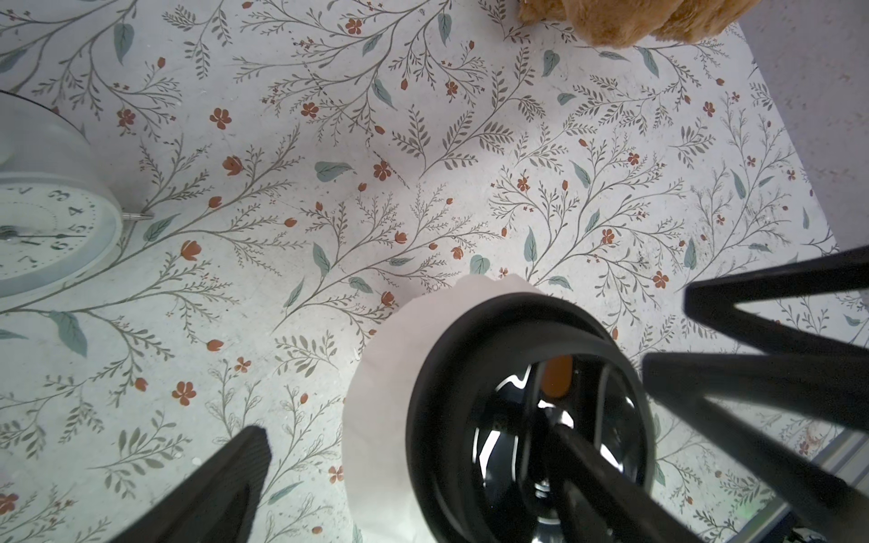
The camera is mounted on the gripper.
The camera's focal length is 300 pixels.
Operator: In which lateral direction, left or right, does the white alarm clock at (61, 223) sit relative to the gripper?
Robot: Left
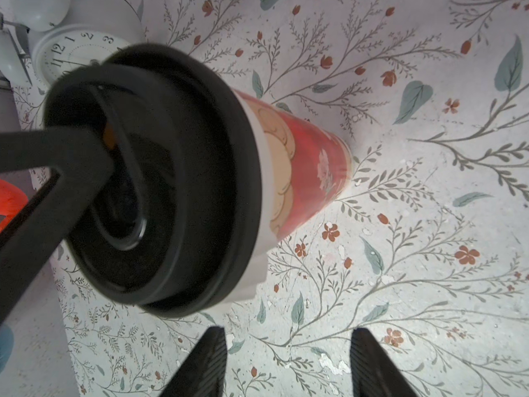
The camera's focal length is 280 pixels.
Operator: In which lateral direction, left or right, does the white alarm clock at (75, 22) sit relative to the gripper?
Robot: Left
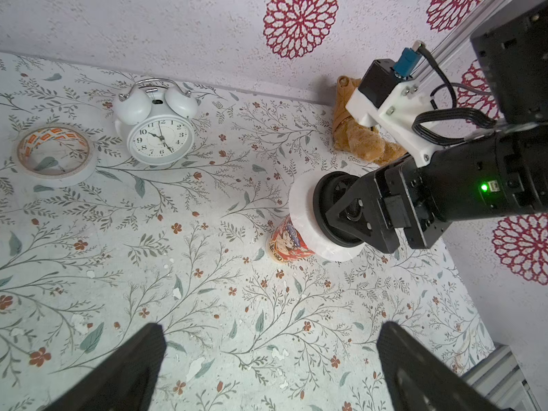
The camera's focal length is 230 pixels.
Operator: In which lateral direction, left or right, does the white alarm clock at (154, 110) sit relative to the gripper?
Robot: Left
